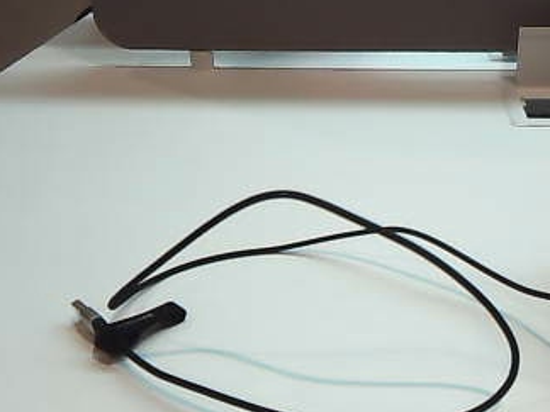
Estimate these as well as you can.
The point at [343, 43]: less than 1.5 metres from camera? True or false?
True
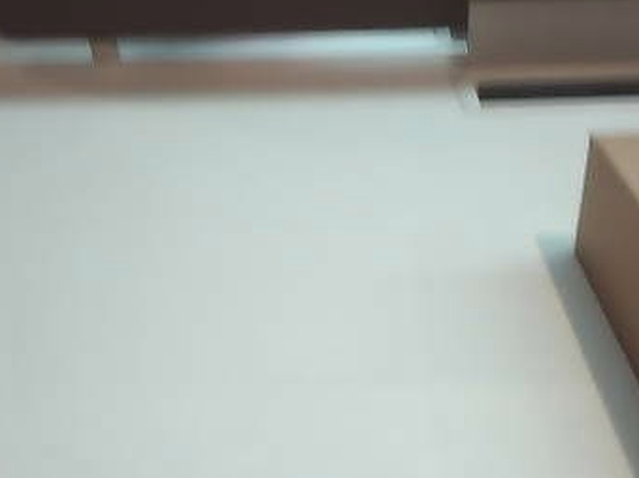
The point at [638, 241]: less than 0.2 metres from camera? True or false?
False
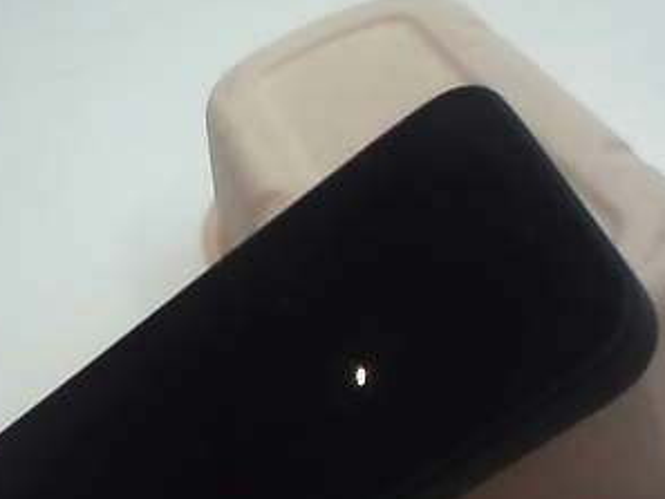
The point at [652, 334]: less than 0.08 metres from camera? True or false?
False
